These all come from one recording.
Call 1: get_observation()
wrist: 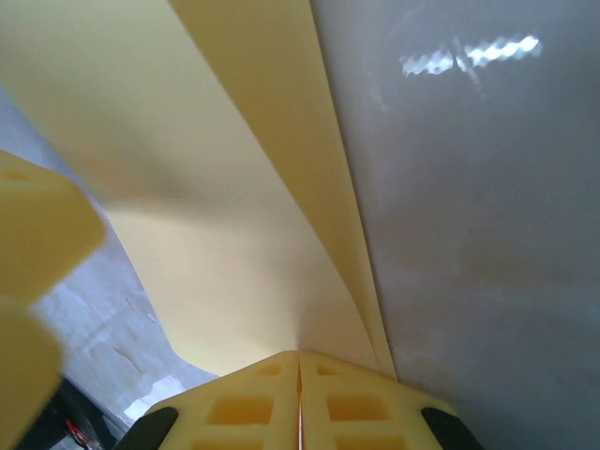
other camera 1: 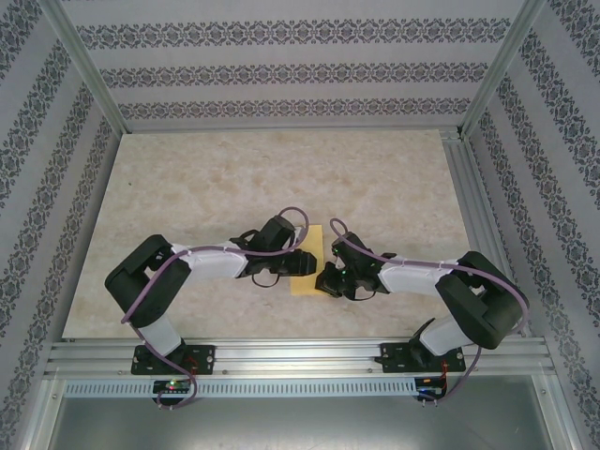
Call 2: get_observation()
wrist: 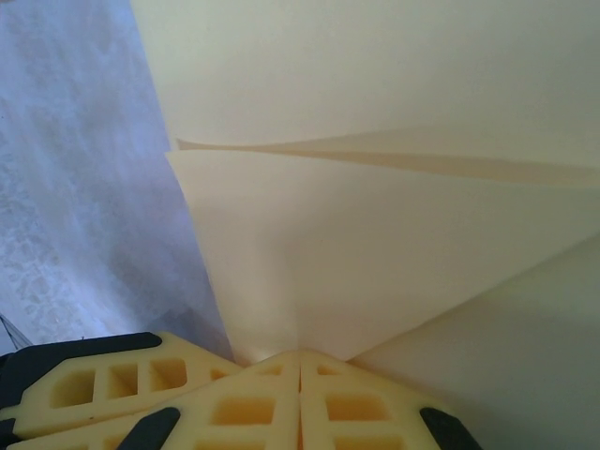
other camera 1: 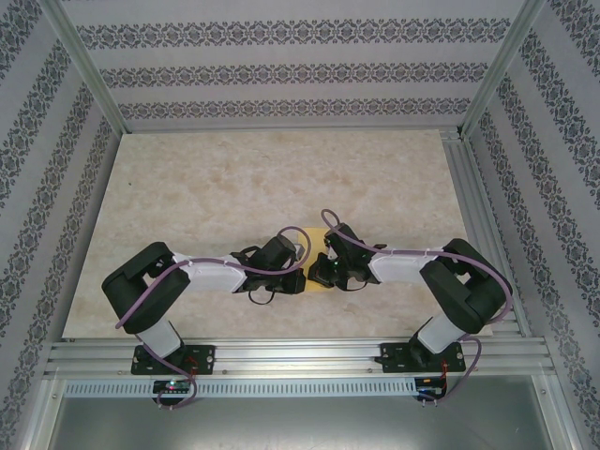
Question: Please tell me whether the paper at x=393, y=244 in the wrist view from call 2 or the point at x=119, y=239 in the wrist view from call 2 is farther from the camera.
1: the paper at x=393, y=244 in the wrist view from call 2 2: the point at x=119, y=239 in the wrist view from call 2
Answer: 2: the point at x=119, y=239 in the wrist view from call 2

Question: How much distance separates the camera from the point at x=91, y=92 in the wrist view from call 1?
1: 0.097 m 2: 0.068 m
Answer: 1: 0.097 m

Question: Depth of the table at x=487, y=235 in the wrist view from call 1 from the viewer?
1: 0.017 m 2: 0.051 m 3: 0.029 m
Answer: 2: 0.051 m

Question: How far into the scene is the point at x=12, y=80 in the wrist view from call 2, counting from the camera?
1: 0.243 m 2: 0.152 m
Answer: 2: 0.152 m

